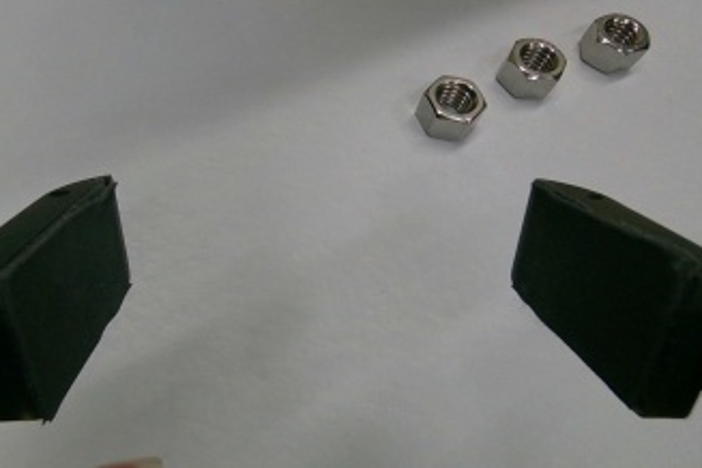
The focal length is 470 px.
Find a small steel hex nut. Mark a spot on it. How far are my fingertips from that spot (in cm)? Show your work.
Where the fingertips would meet: at (314, 224), depth ≈ 10.8 cm
Small steel hex nut: at (529, 76), depth ≈ 17.7 cm
Ahead = object depth - fingertip depth = 17.7 - 10.8 = 6.9 cm
Right of the fingertips ≈ 8.5 cm
Down from the fingertips ≈ -6.0 cm
Distance = sqrt(ahead^2 + right^2 + down^2) = sqrt(6.9^2 + 8.5^2 + (-6.0)^2) = 12.5 cm
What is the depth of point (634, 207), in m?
0.169
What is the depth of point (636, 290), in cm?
6.8
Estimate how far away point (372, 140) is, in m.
0.175
